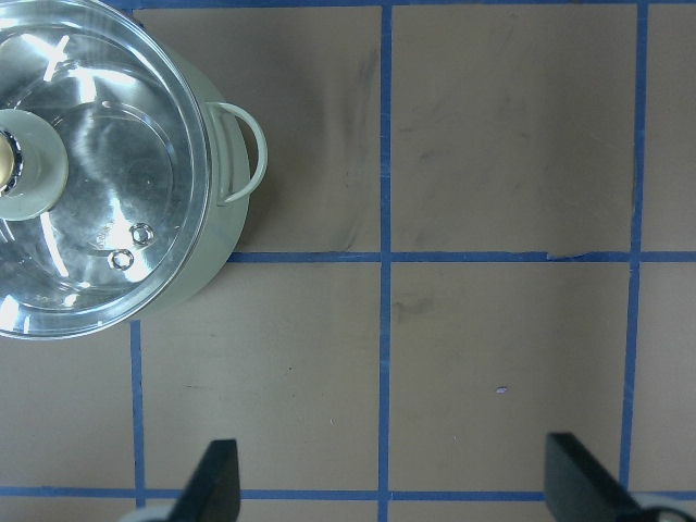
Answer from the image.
<question>Please tell me how far I should go up or down in the end effector's frame to center on the lid at [104, 152].</question>
<answer>12.3 cm up in the wrist view.</answer>
<question>Is the lid at [104, 152] left or right of the gripper, and by how much?</question>
<answer>Roughly 21.5 cm to the left for the lid at [104, 152].</answer>
<question>remaining fingertip advance to the lid at [104, 152]?</question>
<answer>26.5 cm more.</answer>
